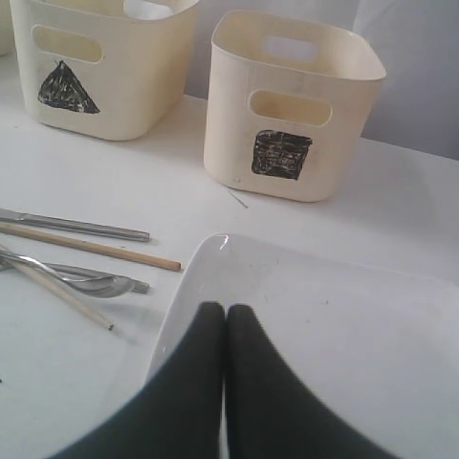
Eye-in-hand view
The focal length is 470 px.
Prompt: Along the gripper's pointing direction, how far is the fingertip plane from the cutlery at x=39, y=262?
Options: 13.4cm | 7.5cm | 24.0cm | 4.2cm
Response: 24.0cm

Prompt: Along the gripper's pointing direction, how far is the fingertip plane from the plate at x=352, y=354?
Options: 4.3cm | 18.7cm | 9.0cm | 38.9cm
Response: 18.7cm

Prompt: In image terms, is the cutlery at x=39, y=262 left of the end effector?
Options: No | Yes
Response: Yes

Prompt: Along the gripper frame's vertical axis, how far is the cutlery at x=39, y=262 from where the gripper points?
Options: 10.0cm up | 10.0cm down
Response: 10.0cm down

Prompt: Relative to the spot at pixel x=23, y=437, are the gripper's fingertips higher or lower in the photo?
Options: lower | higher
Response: higher

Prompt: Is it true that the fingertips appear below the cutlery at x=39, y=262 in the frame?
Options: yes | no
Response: yes

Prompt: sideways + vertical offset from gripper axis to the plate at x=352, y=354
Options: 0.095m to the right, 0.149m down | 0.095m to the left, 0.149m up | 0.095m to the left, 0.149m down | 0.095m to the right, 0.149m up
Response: 0.095m to the right, 0.149m down

